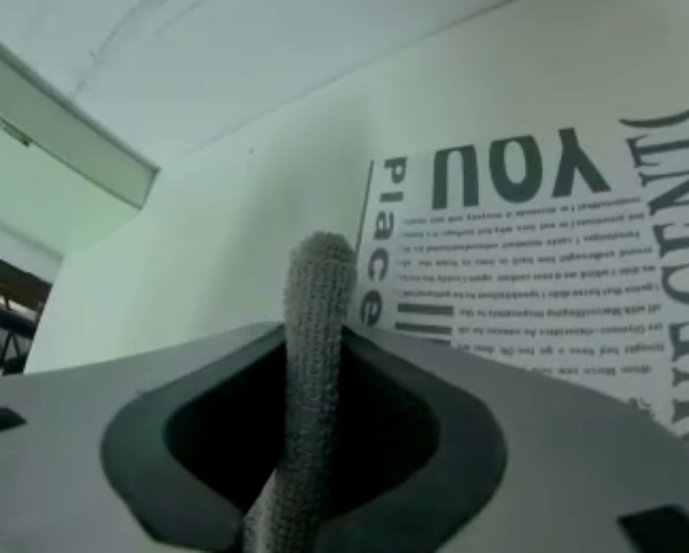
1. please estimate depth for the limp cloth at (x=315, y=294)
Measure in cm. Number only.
9.9
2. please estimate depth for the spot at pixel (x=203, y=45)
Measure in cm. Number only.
19.3
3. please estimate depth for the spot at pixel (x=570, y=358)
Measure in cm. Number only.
8.4
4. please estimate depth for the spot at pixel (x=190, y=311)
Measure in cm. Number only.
24.0
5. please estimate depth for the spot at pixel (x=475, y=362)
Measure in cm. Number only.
9.0
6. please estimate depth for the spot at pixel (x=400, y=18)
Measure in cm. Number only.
17.7
